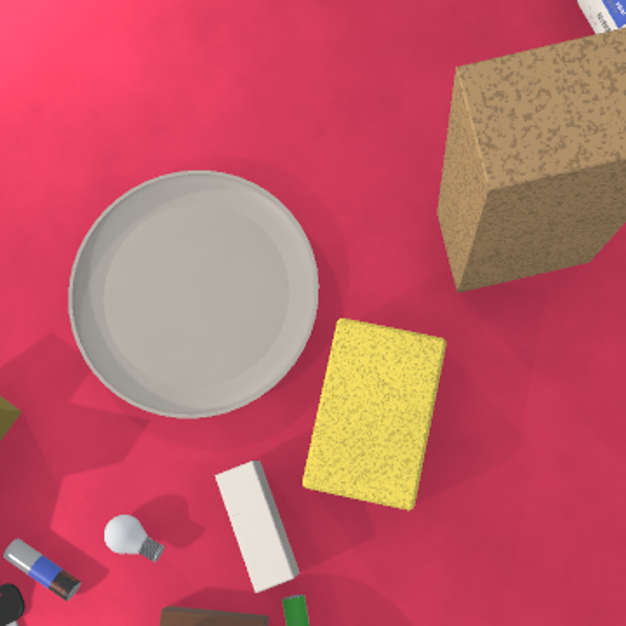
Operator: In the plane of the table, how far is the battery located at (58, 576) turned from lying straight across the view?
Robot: 33 deg
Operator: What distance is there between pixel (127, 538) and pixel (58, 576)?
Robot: 0.05 m
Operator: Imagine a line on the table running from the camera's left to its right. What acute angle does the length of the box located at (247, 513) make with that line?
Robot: 70 deg
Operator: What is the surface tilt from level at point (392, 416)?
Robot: 0 deg
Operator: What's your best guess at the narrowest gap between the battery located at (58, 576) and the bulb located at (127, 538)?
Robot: 0.03 m
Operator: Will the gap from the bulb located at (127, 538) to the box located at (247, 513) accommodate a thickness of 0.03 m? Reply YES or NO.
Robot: YES
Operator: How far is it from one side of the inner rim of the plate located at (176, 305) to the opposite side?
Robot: 0.16 m
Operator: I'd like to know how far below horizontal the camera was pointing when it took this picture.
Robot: 79 deg
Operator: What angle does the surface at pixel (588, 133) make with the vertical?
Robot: 90 deg
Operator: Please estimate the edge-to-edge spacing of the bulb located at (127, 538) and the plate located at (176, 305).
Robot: 0.07 m
